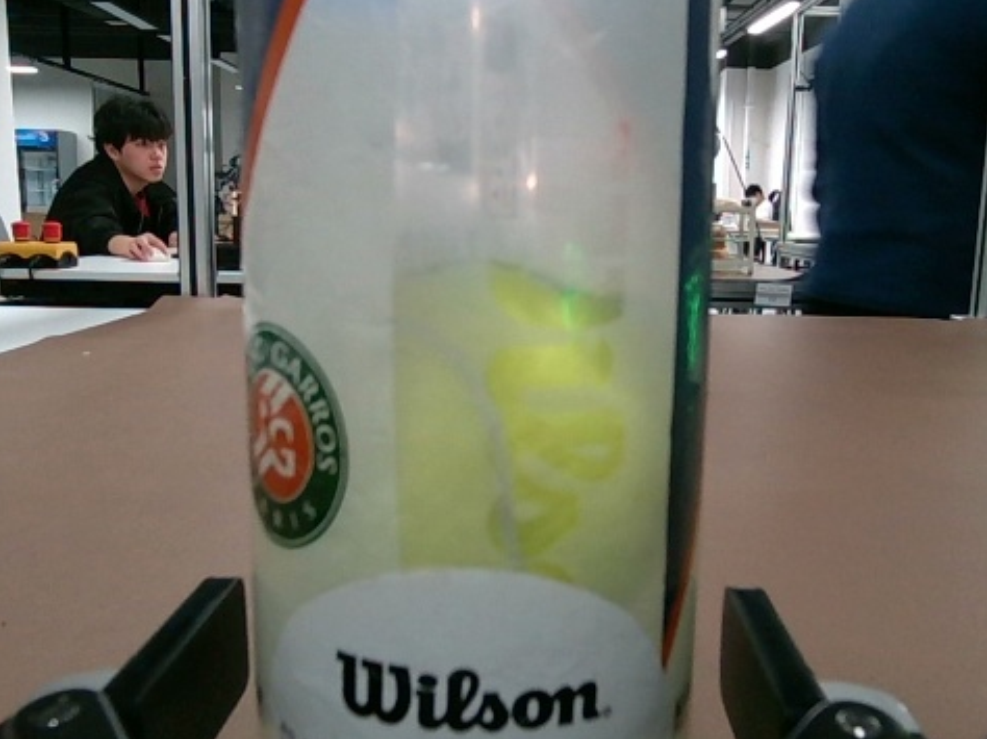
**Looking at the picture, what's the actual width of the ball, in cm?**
3.6

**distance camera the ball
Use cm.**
10.0

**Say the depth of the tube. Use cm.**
9.6

